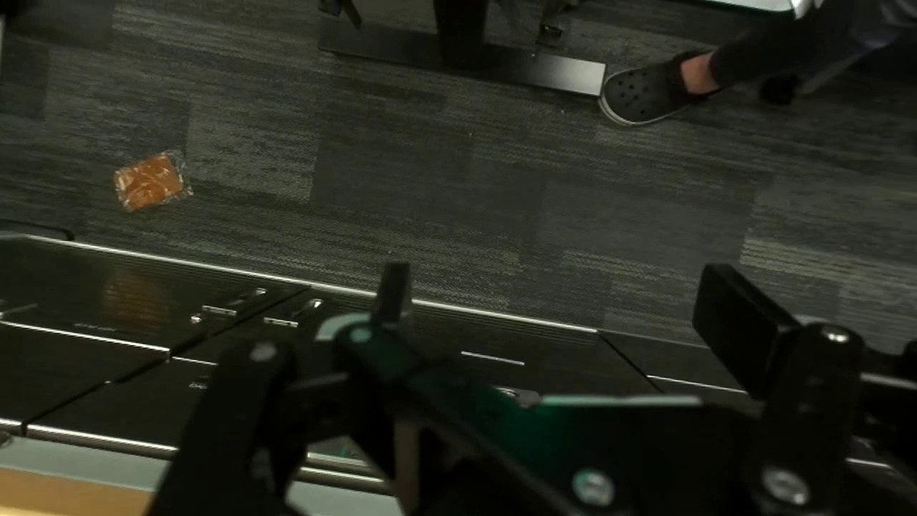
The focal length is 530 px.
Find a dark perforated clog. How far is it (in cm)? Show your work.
Location: (640, 93)
Endpoints: (643, 67), (659, 121)
Apparent span = sqrt((659 - 643)^2 + (121 - 67)^2) = 56 px
Real span: about 13.2 cm
Depth = focal length * real span / apparent span = 530 * 13.2 / 56 = 124.9 cm
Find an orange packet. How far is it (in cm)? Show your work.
Location: (150, 181)
Endpoints: (117, 192), (182, 171)
Apparent span = sqrt((182 - 117)^2 + (192 - 171)^2) = 68 px
Real span: about 18.0 cm
Depth = focal length * real span / apparent span = 530 * 18.0 / 68 = 140.3 cm
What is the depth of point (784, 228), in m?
1.32
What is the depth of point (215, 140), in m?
1.34
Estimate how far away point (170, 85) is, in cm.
133.9
